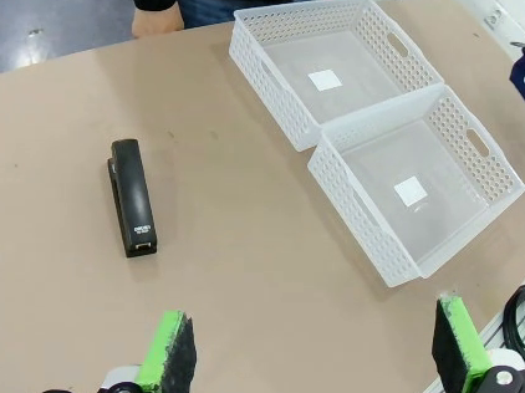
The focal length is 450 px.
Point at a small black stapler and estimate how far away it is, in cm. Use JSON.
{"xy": [127, 175], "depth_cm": 42.6}
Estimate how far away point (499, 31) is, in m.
2.045
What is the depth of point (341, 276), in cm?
52.3
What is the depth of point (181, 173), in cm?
50.8
